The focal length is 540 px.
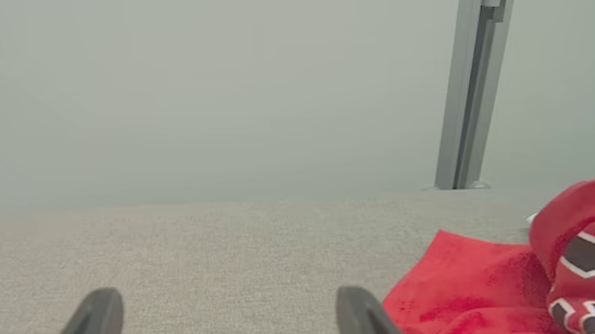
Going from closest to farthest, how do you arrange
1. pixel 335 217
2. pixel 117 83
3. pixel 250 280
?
pixel 250 280
pixel 335 217
pixel 117 83

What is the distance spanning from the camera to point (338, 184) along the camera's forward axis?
2.704 feet

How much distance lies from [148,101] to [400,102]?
1.153ft

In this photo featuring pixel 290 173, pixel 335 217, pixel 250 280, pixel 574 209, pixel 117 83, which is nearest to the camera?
pixel 574 209

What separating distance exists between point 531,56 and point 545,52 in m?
0.018

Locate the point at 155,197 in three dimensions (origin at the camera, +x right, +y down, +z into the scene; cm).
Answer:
(-21.4, 4.7, 80.1)

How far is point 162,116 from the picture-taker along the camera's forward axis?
2.484 ft

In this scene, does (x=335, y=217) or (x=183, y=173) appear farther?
(x=183, y=173)

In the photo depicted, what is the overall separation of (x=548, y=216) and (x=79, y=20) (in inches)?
24.42

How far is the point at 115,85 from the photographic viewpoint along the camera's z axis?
0.734 metres

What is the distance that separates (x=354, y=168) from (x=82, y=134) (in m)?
0.397

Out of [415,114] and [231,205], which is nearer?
[231,205]

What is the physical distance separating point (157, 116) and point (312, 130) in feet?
0.725

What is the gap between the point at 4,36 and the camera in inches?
27.20

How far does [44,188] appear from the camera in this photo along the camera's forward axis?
77.5 centimetres

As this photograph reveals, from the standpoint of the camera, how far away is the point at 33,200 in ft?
2.557

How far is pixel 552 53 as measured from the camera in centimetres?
80.2

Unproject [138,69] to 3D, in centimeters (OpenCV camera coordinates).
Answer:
(-21.4, -13.0, 73.0)

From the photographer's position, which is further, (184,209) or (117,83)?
(117,83)

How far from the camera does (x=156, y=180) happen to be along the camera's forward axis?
791 mm

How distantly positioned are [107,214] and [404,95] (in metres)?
0.471

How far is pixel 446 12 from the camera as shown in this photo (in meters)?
0.759

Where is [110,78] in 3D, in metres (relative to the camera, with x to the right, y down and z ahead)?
(-0.253, -0.119, 0.728)
